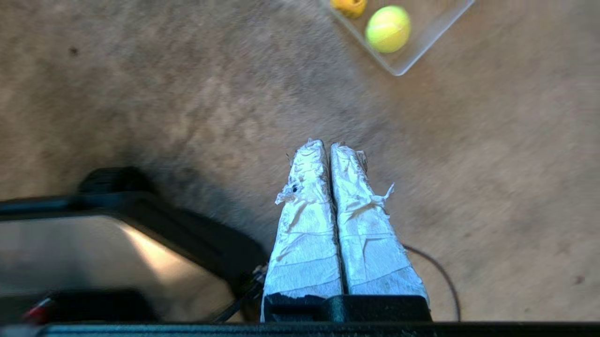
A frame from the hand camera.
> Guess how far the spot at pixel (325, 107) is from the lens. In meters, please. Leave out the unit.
0.52
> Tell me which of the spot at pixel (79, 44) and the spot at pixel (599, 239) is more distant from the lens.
spot at pixel (599, 239)
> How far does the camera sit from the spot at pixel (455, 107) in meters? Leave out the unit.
0.52
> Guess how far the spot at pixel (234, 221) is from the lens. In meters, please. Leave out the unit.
0.58
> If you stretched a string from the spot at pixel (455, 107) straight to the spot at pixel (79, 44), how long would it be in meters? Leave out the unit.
0.66
